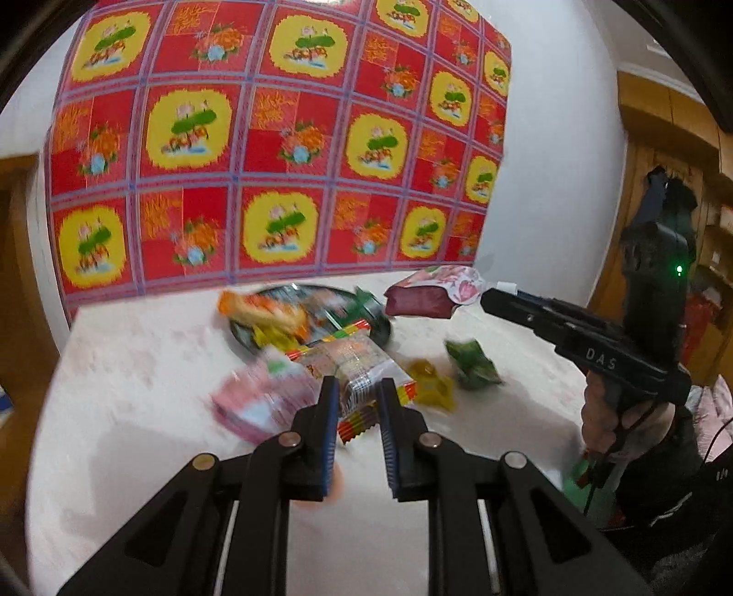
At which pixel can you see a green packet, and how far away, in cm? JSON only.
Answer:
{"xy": [472, 361], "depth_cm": 25.5}

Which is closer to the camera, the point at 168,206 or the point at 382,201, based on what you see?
the point at 168,206

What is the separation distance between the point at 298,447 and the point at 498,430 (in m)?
0.21

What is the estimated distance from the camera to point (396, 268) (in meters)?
0.56

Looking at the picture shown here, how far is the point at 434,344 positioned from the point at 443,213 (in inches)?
13.57

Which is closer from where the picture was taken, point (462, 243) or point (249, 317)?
point (249, 317)

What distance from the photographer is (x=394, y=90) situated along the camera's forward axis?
0.35 meters

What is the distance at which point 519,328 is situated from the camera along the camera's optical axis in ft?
1.27

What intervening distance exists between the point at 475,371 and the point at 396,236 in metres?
0.34

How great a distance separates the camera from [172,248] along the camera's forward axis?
324 mm

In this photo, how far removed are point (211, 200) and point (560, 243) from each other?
1.31 meters

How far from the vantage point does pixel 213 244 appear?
356mm

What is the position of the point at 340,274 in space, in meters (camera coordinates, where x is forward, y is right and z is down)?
(0.495, -0.026, -0.068)

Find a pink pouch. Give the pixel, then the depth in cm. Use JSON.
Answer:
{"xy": [257, 404], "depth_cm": 16.5}

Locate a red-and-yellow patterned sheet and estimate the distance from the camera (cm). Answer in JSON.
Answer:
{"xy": [274, 151], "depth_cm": 33.3}

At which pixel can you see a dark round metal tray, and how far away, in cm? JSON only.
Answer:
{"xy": [382, 328], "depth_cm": 30.5}

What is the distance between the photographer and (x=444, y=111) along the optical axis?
16.33 inches

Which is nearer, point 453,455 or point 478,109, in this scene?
point 453,455

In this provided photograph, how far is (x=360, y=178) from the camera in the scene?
0.42 metres

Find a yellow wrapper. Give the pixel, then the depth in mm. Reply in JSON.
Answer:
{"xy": [430, 390], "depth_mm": 230}

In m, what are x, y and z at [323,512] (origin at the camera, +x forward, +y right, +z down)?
(0.136, -0.019, 0.120)

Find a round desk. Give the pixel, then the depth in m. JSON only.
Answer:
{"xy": [137, 458], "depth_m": 0.129}

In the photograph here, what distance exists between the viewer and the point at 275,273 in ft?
1.41
